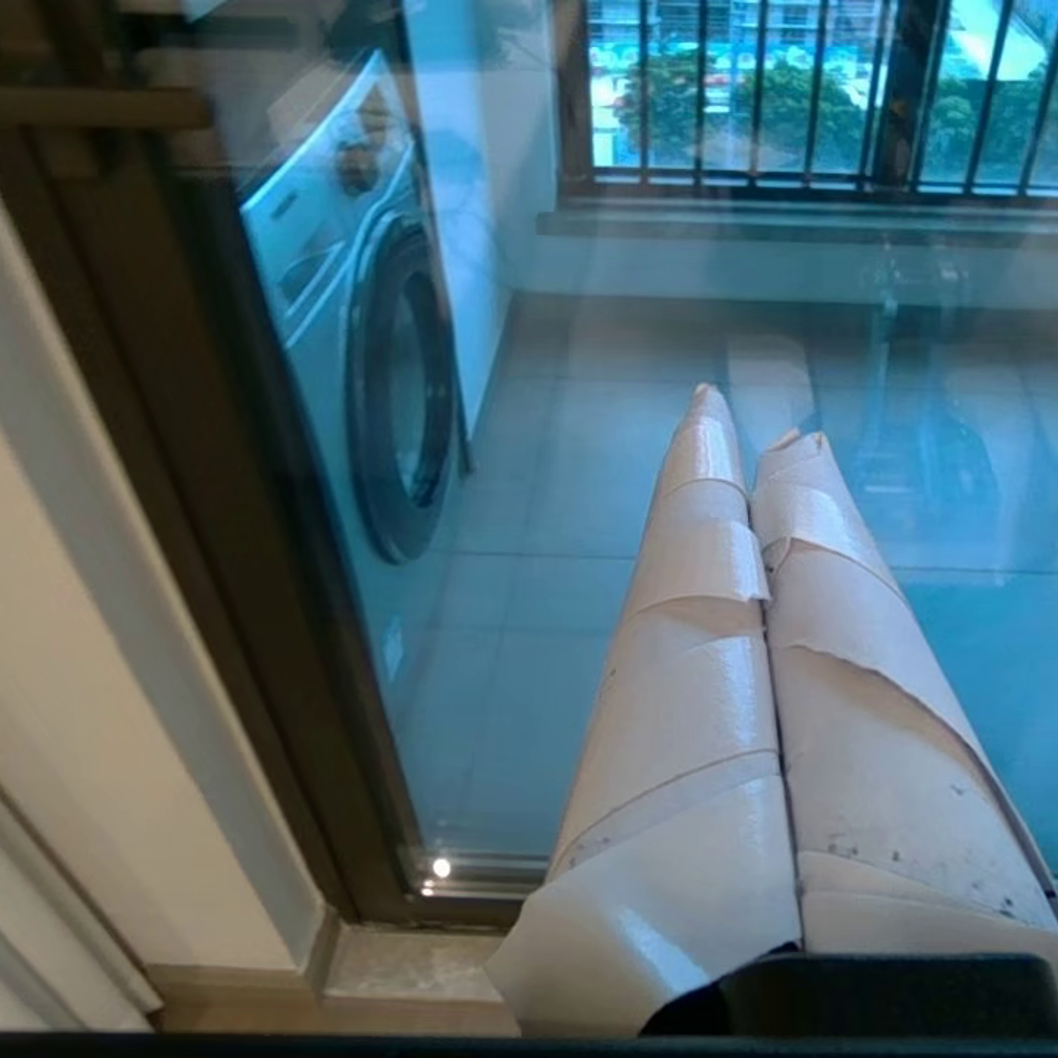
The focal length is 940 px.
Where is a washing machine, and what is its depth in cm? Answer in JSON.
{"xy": [340, 222], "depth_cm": 59.9}
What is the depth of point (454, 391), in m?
0.692
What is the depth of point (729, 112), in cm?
54.5
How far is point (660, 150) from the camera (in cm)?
56.4
